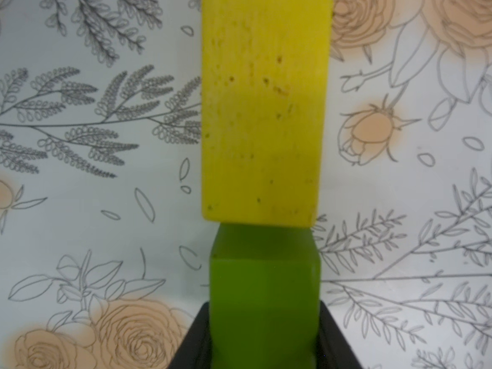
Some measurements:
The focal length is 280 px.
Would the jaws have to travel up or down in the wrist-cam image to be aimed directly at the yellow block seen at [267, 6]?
Move up in the image.
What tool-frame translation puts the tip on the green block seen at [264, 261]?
The green block seen at [264, 261] is 0.1 inches to the right, 1.2 inches up and 0.3 inches back.
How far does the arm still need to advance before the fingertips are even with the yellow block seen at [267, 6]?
Around 0.3 inches forward.
